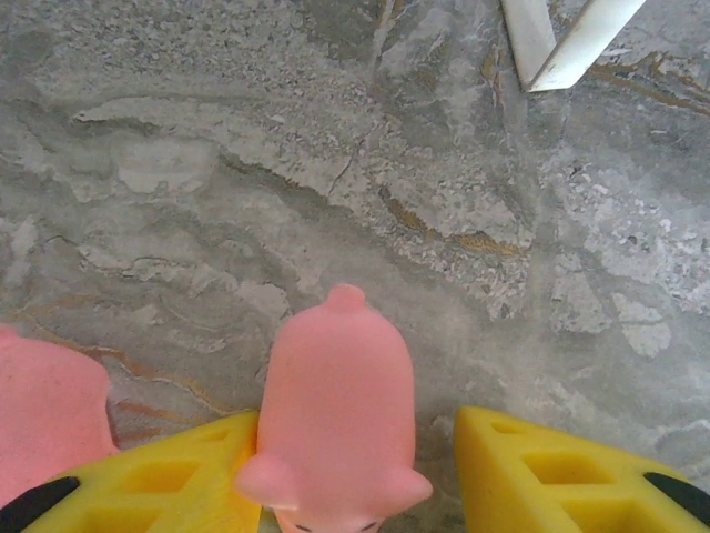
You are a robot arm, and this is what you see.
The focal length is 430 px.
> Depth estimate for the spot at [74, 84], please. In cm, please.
Depth: 11.3 cm.
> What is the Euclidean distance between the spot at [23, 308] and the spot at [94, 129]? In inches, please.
About 1.9 in.
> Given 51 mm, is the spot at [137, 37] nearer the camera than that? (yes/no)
No
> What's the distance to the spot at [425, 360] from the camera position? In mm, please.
102 mm.
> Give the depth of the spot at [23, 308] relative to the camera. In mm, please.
Approximately 101 mm.
